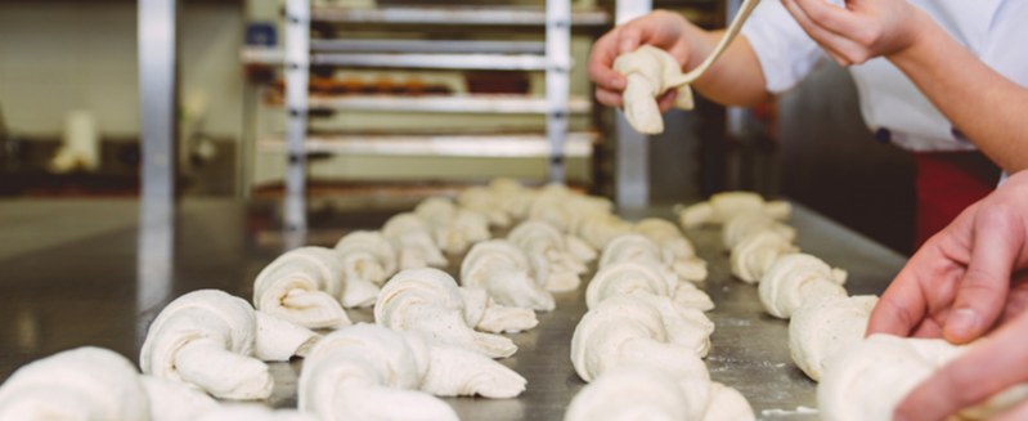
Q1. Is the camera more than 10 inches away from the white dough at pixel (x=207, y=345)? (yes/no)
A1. yes

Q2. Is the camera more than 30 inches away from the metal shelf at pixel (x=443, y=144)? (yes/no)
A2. yes

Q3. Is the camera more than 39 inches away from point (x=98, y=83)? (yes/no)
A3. yes

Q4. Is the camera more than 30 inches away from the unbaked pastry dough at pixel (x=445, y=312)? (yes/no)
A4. no

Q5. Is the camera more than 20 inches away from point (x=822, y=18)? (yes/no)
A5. yes

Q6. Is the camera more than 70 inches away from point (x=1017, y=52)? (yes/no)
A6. no

